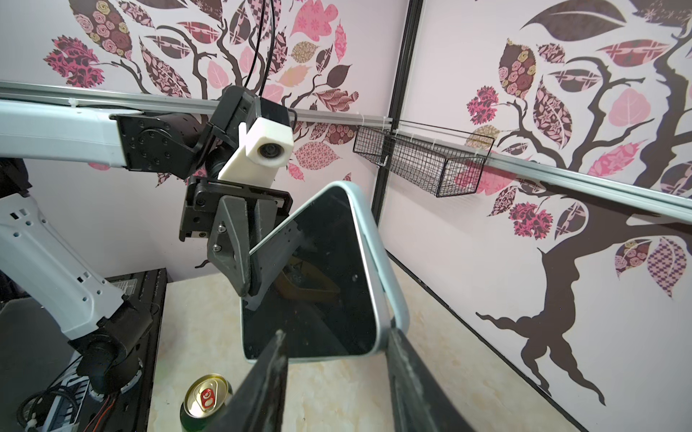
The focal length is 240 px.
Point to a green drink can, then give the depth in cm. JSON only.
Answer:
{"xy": [204, 400], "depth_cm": 32.5}

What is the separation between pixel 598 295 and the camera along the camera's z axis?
47.0 cm

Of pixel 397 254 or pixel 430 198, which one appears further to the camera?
pixel 397 254

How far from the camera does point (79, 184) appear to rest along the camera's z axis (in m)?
0.558

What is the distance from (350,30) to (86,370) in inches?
35.21

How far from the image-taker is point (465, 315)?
27.91 inches

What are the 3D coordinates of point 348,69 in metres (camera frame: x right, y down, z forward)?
(0.035, -0.403, 0.755)

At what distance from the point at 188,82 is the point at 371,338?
0.693 m

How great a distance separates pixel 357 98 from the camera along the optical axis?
80.6 centimetres

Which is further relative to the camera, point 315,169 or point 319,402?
point 315,169

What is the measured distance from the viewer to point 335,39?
2.307ft

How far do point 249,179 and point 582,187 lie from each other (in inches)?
22.98

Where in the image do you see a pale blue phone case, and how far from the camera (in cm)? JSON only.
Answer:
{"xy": [379, 262], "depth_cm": 10.1}

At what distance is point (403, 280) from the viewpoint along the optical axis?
0.804 metres

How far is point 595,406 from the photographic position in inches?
18.81

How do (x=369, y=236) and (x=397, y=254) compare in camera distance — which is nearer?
(x=369, y=236)

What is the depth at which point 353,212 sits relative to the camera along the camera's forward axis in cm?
11.0

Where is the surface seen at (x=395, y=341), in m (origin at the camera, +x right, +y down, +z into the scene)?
(0.021, 0.045, 0.088)

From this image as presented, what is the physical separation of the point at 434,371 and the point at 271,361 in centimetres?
58.4
